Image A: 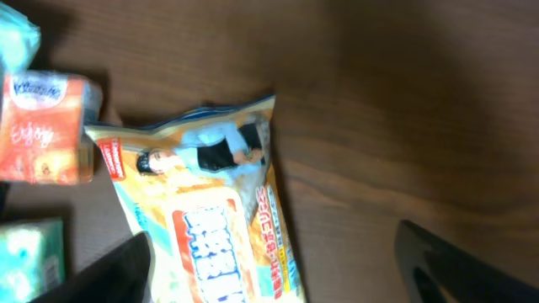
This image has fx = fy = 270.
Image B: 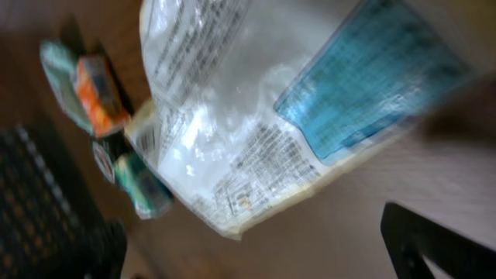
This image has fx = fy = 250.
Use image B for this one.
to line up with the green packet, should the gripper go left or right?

Left.

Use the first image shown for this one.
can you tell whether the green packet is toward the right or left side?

Left.

